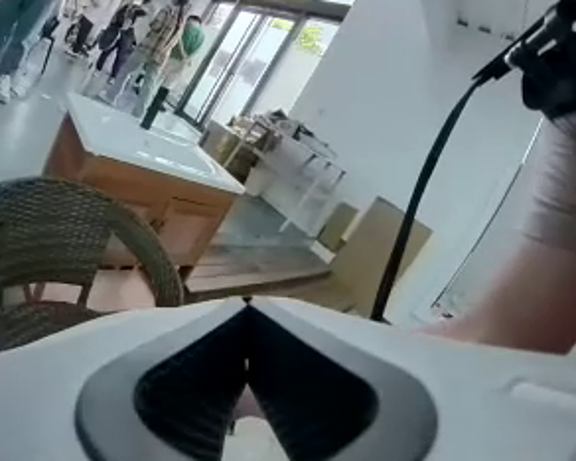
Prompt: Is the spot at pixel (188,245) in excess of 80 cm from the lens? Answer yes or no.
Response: Yes

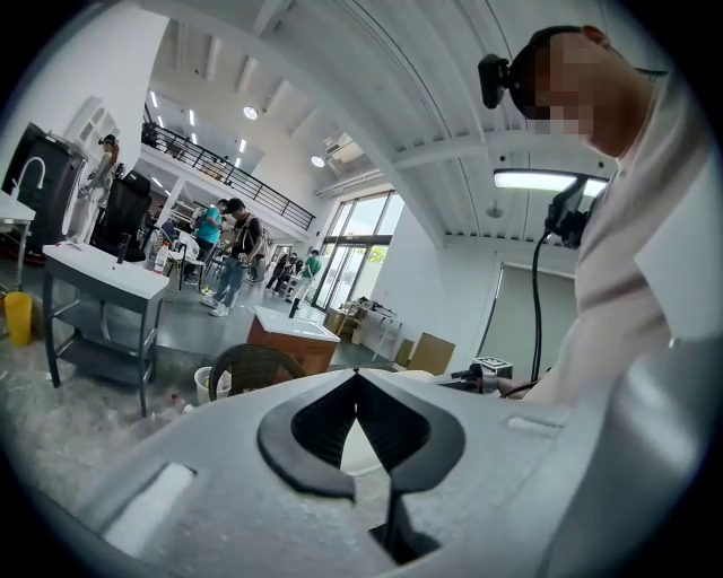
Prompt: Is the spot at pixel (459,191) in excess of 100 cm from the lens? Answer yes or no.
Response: Yes

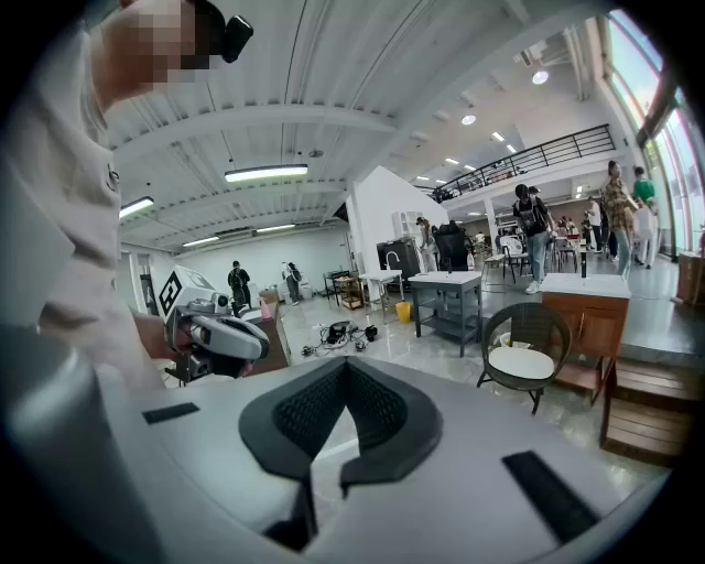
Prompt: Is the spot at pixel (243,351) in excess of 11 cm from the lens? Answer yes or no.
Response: Yes

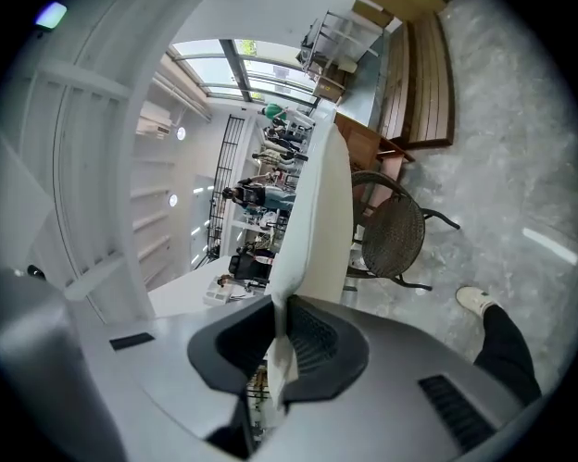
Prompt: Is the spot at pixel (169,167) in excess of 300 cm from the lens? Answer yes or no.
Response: Yes

